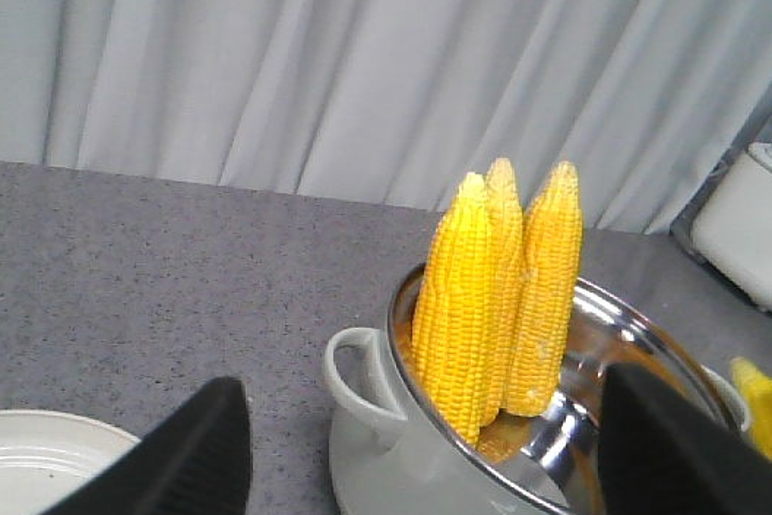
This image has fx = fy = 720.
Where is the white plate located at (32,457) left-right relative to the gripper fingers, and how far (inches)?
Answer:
Left by 8.5 in.
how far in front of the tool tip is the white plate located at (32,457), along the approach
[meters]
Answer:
Approx. 0.242 m.
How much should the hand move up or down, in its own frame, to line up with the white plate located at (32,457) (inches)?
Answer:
Down by 7.7 in.
